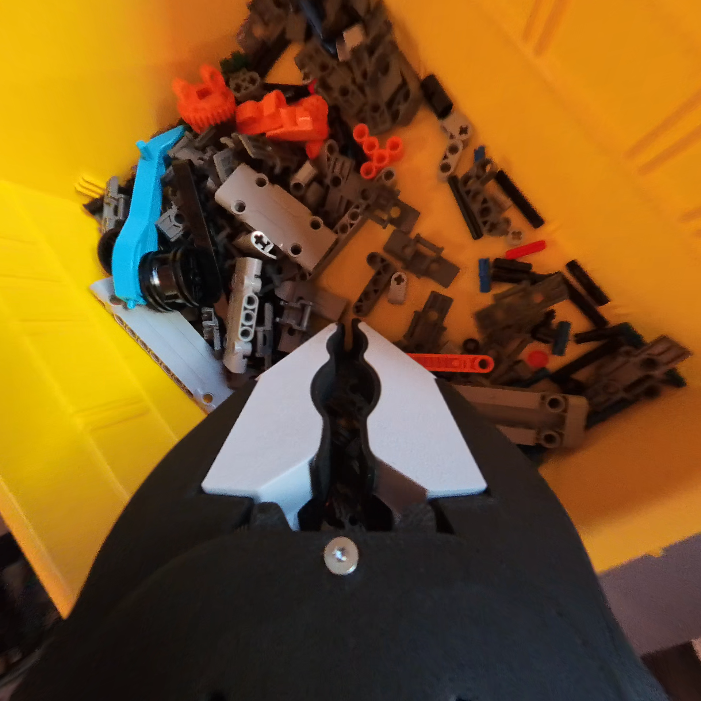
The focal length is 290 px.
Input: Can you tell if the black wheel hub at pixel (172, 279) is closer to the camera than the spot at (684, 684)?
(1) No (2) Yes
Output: (2) Yes
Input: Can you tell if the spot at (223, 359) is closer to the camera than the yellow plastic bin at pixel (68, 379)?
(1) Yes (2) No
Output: (2) No
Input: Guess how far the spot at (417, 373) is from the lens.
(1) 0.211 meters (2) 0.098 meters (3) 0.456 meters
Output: (2) 0.098 meters
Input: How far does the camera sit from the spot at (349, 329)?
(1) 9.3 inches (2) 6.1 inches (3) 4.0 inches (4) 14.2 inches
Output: (2) 6.1 inches
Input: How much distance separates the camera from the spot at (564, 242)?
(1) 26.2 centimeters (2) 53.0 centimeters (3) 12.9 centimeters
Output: (3) 12.9 centimeters
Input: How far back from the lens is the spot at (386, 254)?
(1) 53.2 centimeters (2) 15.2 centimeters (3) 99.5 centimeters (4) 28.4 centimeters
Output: (2) 15.2 centimeters
